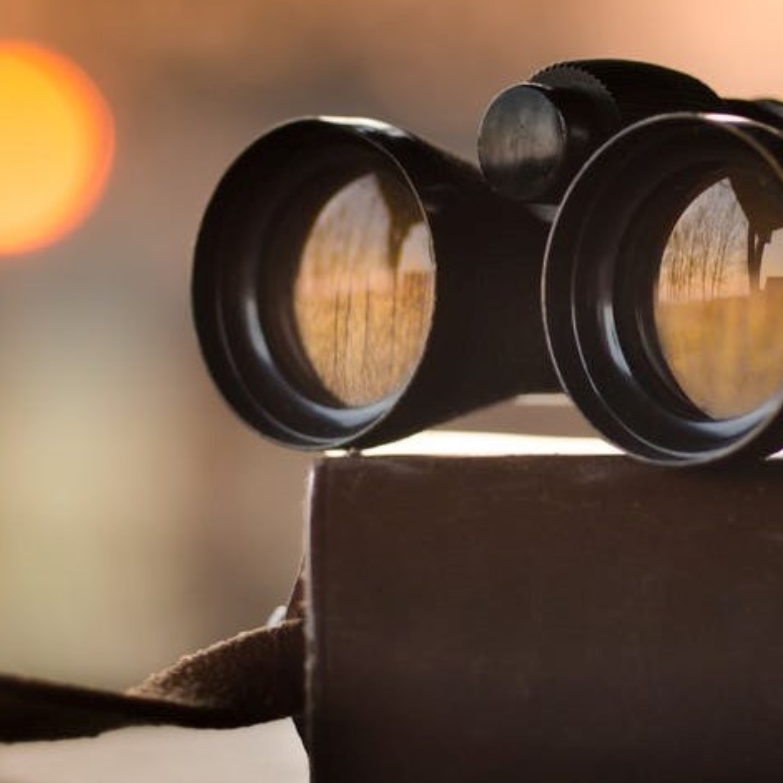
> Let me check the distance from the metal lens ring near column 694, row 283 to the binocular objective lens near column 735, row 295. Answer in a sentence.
distance from the metal lens ring near column 694, row 283 to the binocular objective lens near column 735, row 295 is roughly 0.3 inches
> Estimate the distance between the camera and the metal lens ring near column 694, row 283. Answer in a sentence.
From the lens, the metal lens ring near column 694, row 283 is about 17.8 inches away.
